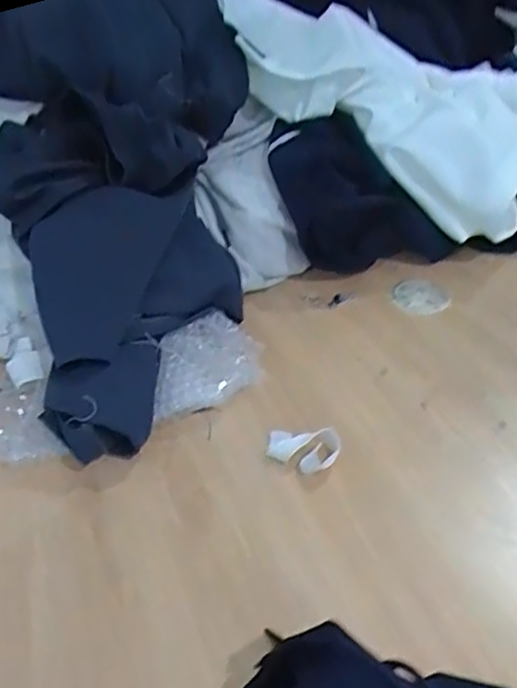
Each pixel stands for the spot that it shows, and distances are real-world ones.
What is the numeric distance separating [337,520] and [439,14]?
2.518 feet

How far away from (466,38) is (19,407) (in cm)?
80.6

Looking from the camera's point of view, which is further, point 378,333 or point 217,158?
point 217,158

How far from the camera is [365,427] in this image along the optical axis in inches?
21.19

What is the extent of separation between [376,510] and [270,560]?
0.092 metres

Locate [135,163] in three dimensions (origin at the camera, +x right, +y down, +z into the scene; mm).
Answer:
(-137, -201, 686)

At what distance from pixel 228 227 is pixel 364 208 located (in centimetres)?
15.6

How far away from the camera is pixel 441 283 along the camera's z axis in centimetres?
69.7

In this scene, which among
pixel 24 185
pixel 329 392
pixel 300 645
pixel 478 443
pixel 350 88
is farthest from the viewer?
pixel 350 88

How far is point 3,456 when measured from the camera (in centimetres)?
52.9

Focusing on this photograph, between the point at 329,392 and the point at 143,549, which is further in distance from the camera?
the point at 329,392

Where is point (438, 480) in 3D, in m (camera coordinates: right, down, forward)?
(0.147, 0.111, 0.493)

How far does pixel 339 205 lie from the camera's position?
0.682 meters

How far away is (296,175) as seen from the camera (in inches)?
26.76

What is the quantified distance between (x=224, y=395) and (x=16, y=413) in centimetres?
19.1

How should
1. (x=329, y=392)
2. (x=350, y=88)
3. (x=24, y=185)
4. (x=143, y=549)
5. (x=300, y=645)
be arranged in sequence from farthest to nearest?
(x=350, y=88), (x=24, y=185), (x=329, y=392), (x=143, y=549), (x=300, y=645)

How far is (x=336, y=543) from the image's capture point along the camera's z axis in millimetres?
452

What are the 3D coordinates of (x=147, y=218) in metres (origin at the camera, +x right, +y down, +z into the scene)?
(-0.112, -0.127, 0.618)

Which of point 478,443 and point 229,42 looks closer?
point 478,443

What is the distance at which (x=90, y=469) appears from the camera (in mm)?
522

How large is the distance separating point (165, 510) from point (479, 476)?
10.13 inches

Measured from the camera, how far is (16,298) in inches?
24.86

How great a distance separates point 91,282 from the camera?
1.967 feet
